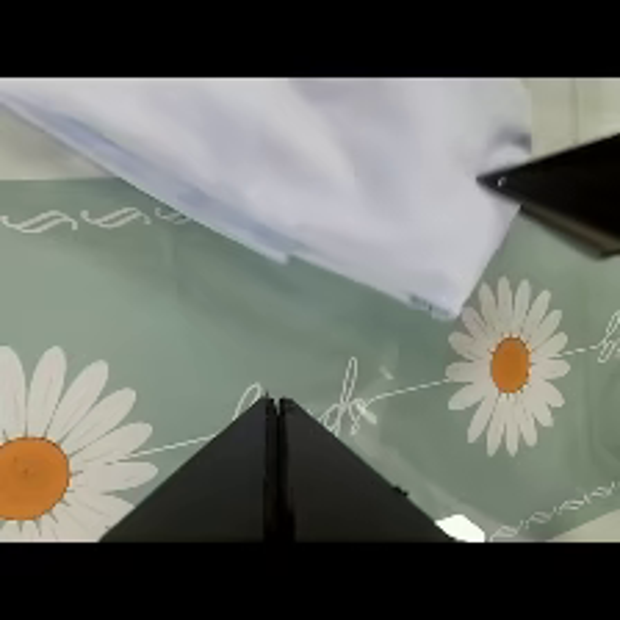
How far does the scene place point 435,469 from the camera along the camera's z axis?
427 millimetres

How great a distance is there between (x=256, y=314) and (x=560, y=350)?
0.25 m

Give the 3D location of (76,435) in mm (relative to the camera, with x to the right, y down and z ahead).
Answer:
(-99, 54, 310)

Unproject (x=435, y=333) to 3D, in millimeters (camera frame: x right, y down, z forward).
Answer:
(93, 8, 422)

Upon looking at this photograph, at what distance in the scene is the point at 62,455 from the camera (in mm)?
307

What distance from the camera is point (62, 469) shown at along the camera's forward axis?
0.31 m

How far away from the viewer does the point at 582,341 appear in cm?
49.7

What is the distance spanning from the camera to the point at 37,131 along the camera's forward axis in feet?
0.97

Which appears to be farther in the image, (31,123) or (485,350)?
(485,350)

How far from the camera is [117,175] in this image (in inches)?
12.45

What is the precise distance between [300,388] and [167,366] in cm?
8.0

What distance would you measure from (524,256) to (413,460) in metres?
0.16

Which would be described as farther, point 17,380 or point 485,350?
point 485,350

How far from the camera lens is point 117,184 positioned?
31.6 centimetres

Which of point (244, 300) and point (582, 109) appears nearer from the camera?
point (244, 300)

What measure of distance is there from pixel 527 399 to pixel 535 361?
1.11 inches

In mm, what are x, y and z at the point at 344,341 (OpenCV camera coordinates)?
(32, 12, 387)

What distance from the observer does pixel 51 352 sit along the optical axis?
303 mm

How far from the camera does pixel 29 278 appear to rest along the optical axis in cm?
29.8

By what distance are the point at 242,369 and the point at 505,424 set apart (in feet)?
0.68

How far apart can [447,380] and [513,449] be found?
83mm
